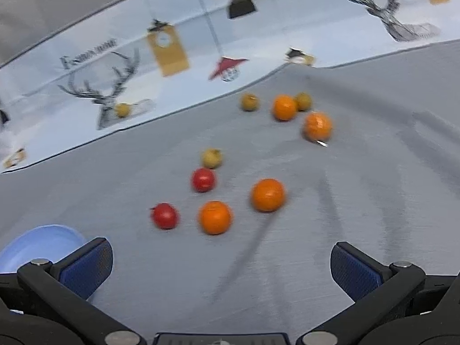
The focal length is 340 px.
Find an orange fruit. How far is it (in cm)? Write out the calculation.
Location: (268, 195)
Endpoints: (251, 195), (285, 195)
Apparent span = 285 - 251 = 34 px
Real span ≈ 3.9 cm
Distance from the camera = focal length · real span / apparent span = 340 · 3.9 / 34 = 39.0 cm
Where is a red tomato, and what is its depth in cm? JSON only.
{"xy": [163, 214], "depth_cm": 39.1}
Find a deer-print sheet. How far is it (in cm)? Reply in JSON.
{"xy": [328, 1], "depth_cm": 58.9}
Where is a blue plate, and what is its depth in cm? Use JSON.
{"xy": [51, 242], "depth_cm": 41.2}
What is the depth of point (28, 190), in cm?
52.9
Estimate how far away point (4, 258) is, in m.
0.40
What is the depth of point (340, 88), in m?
0.47
